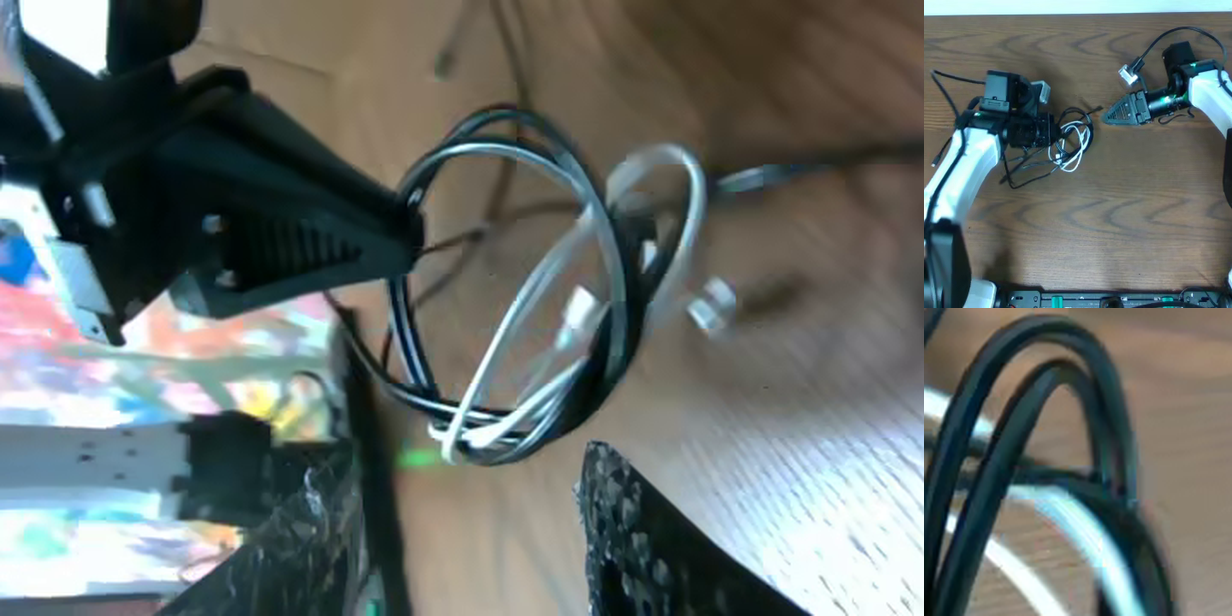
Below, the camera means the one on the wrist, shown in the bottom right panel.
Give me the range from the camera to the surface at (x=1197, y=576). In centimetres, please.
Somewhere near 29.7 cm.
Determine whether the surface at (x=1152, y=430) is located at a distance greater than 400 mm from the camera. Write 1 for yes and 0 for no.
0
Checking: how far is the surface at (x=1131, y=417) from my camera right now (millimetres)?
It's roughly 269 mm from the lens.
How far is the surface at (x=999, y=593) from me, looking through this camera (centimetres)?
Approximately 22.7 cm.
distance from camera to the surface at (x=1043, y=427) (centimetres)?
About 24.1 cm.
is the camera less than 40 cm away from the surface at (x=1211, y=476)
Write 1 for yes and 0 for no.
1
